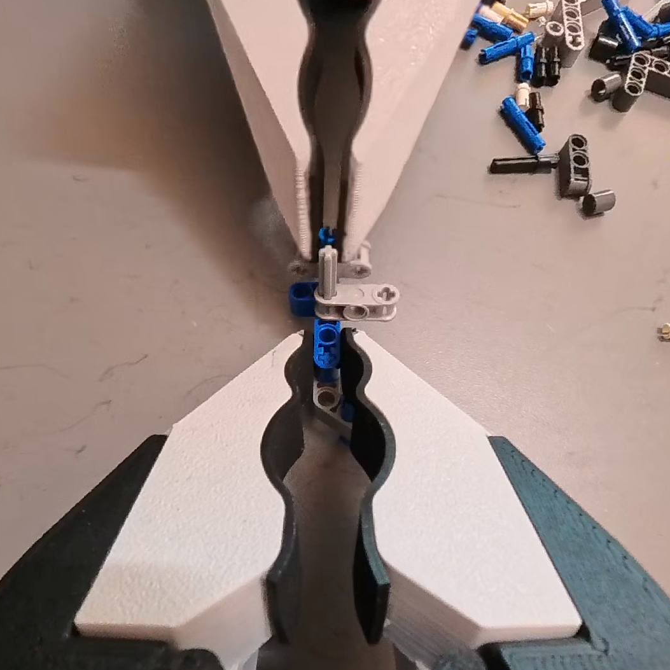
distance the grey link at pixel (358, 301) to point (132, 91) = 0.13 meters
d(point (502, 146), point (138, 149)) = 0.13 meters
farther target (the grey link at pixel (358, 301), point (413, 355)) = Point (413, 355)
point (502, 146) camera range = 0.20 meters
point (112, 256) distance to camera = 0.17 meters
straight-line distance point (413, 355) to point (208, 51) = 0.14 meters
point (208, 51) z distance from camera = 0.21 meters
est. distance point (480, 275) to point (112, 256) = 0.12 meters
